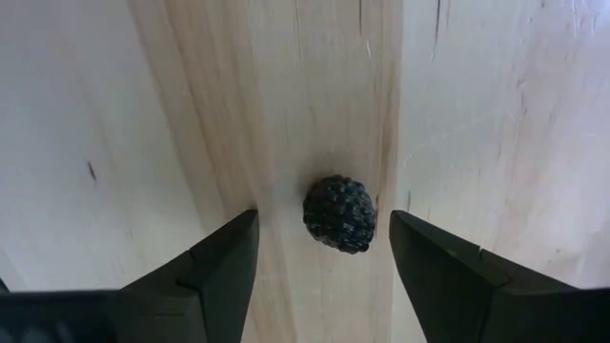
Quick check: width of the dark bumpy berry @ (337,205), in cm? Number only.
2.3
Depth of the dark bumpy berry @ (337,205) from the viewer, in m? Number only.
0.093
